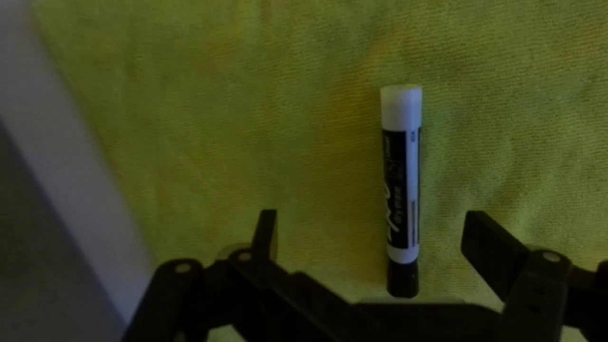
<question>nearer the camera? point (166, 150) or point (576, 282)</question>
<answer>Point (576, 282).</answer>
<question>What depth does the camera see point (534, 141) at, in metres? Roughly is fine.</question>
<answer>0.17 metres.</answer>
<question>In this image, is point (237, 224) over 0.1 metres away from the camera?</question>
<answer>Yes.</answer>
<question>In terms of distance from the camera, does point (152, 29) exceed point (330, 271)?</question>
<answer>No.</answer>
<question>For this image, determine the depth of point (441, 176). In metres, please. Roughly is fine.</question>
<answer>0.18 metres.</answer>
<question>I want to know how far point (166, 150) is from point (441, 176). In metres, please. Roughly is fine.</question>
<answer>0.15 metres.</answer>
